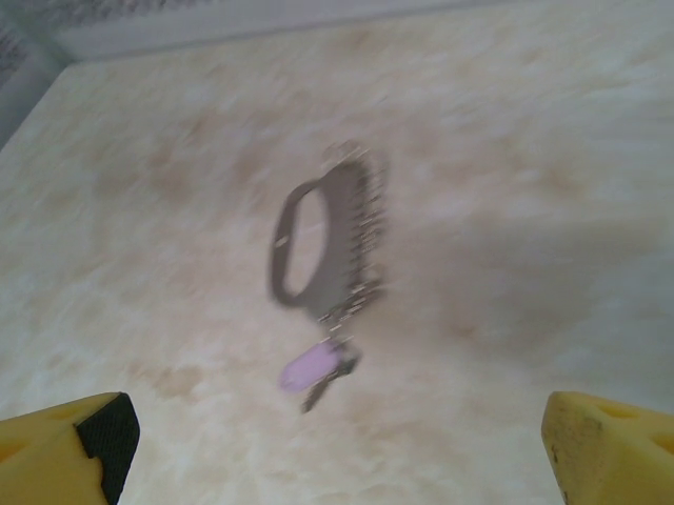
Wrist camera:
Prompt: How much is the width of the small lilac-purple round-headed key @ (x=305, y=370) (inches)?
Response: The small lilac-purple round-headed key @ (x=305, y=370): about 0.9 in.

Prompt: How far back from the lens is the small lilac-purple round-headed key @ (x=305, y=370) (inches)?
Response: It's roughly 11.5 in from the lens.

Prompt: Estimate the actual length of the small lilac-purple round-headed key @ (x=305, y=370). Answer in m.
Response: Looks like 0.046 m.

